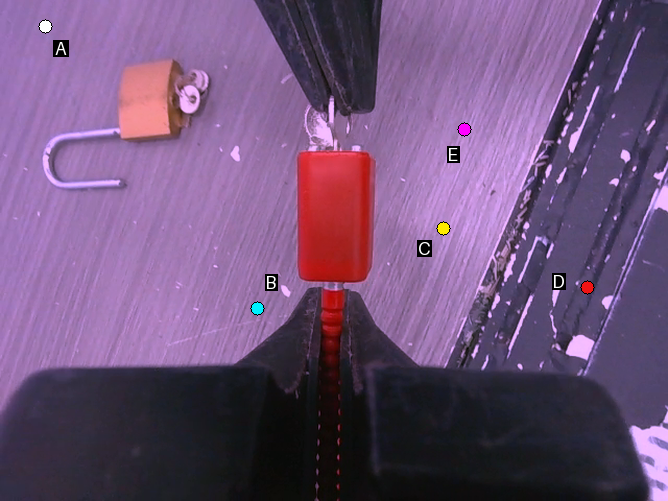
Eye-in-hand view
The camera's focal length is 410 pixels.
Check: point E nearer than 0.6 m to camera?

Yes.

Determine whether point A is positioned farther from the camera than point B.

Yes.

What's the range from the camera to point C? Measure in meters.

0.259 m.

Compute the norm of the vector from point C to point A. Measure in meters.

0.375 m.

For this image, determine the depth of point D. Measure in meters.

0.237 m.

